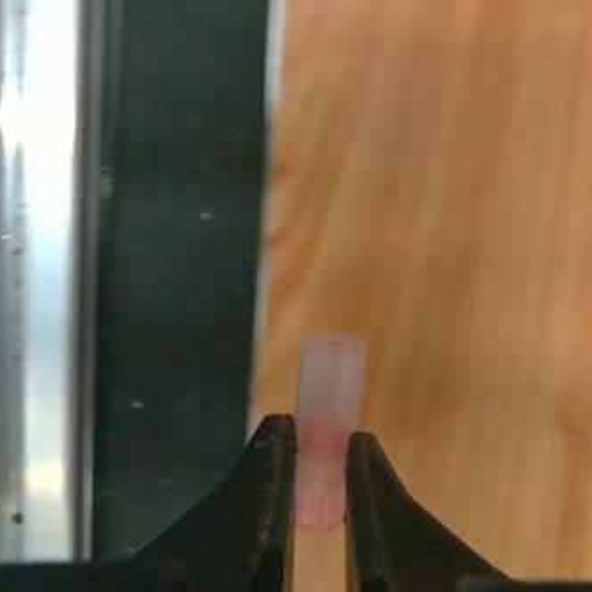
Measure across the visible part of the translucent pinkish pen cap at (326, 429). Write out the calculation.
Physical span ≈ 3.5 cm
Opposite edges: (316, 529), (336, 333)
Span in the image = √((336 - 316)² + (529 - 333)²) = 197 px
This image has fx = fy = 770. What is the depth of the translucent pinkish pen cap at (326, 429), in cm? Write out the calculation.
Distance = focal length × physical span / span in the image = 770 × 3.5 / 197 = 13.7 cm
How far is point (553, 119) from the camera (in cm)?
16.4
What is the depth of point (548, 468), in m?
0.185
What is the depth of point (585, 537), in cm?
19.0
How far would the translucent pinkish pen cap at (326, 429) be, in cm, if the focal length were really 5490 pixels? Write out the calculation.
Distance = focal length × physical span / span in the image = 5490 × 3.5 / 197 = 97.5 cm
